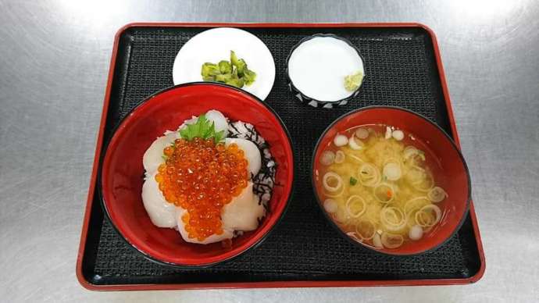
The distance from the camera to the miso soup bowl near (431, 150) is 39.8 centimetres.
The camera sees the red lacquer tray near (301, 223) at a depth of 40.7 centimetres.
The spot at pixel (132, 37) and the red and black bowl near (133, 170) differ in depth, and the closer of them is the red and black bowl near (133, 170).
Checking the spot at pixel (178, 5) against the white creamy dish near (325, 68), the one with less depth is the white creamy dish near (325, 68).
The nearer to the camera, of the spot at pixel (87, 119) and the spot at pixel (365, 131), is the spot at pixel (365, 131).
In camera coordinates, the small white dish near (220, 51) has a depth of 46.5 centimetres.
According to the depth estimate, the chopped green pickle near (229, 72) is 44.0 centimetres from the camera.
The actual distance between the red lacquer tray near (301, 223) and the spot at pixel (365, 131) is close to 9.9 centimetres.
